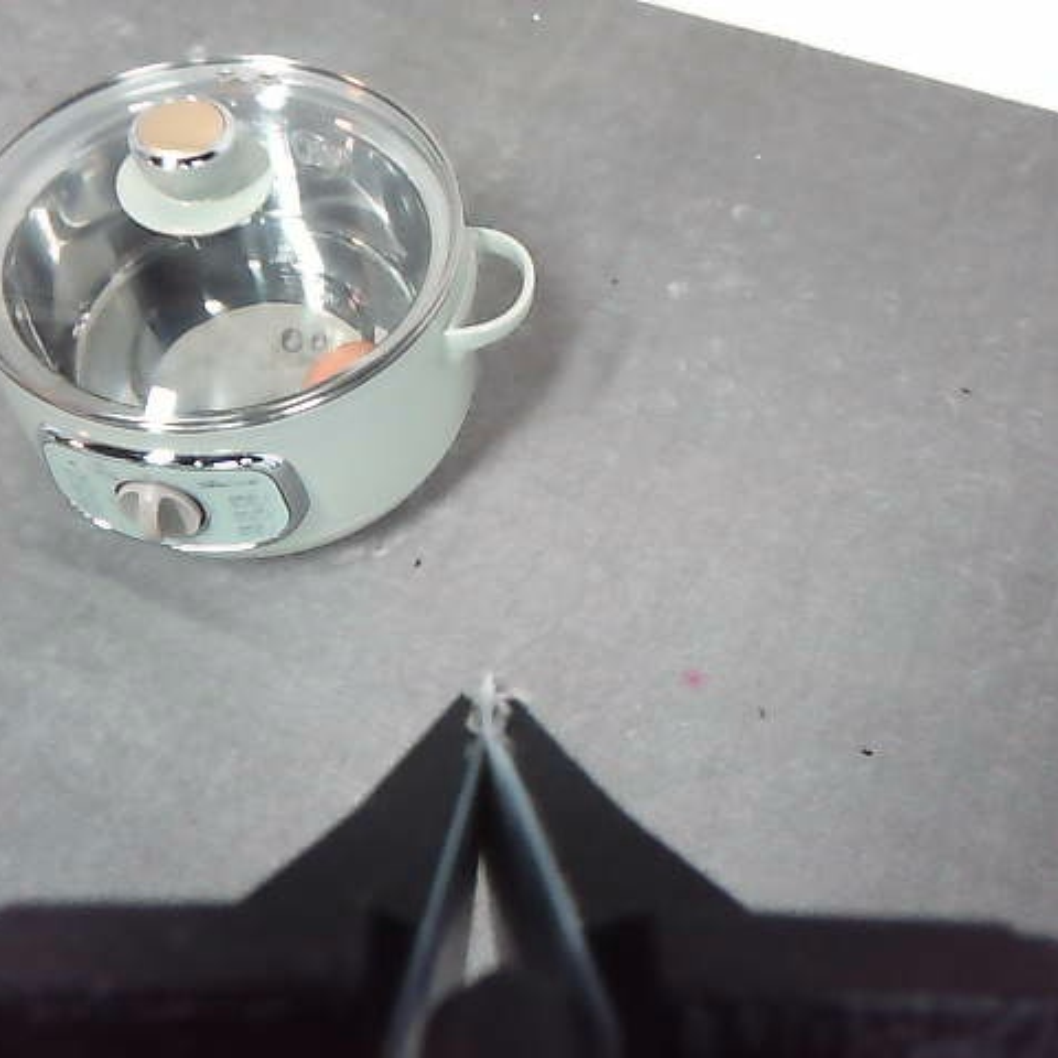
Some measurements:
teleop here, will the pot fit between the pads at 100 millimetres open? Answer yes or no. no
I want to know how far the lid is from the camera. 441 millimetres
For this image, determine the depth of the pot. 450 millimetres
